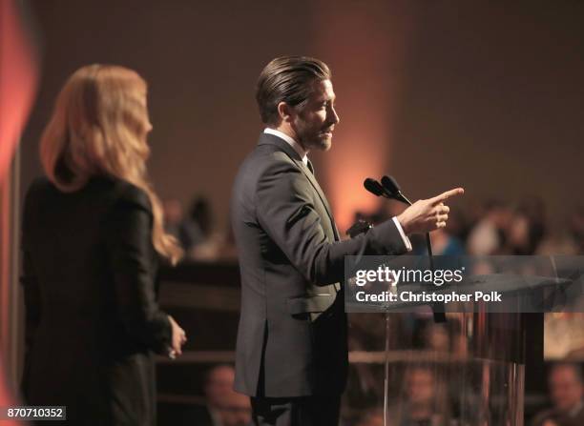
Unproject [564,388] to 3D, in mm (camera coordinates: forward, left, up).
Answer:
(10227, -1389, -895)

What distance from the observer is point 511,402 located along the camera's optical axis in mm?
5289

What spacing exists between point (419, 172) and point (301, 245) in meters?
13.7

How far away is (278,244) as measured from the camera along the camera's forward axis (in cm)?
496

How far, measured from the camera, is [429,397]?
5.40m

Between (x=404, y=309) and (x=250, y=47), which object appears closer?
(x=404, y=309)

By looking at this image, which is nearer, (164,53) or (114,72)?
(114,72)

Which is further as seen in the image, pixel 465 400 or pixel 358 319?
pixel 358 319

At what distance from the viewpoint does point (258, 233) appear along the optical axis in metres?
5.07

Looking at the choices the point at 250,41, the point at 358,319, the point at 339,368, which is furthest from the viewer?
the point at 250,41

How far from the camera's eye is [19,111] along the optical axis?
24.9ft

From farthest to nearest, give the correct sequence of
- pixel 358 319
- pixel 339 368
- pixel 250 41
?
pixel 250 41 → pixel 358 319 → pixel 339 368

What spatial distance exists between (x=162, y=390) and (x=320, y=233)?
733cm

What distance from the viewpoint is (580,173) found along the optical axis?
822 inches

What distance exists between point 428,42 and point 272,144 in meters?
14.9

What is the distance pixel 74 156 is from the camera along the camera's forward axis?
17.6 ft

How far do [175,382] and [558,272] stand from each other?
6.78m

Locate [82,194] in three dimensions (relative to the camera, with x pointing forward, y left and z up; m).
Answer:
(5.38, 0.56, 0.05)

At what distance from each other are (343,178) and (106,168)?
1010 centimetres

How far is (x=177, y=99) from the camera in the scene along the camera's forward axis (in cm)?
2008

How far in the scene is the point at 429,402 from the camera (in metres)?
5.39

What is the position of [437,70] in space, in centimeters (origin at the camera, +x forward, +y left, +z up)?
(2020, -147, 144)

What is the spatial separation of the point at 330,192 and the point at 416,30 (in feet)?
18.7
